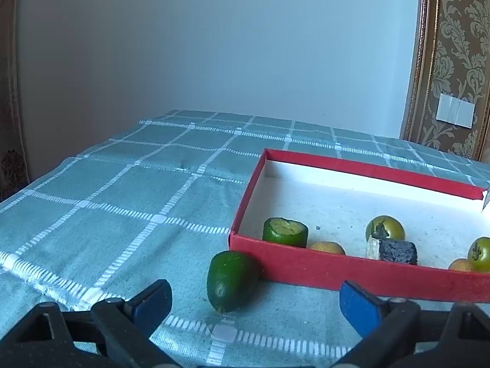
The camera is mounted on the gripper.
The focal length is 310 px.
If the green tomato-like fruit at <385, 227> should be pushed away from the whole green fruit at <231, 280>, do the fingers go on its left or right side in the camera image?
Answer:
Left
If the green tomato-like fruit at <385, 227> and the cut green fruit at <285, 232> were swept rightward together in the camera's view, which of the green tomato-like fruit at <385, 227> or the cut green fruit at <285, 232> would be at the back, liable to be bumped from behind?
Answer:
The cut green fruit
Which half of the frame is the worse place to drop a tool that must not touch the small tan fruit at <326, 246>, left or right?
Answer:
Right
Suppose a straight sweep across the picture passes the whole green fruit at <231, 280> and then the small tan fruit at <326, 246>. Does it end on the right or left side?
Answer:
Right
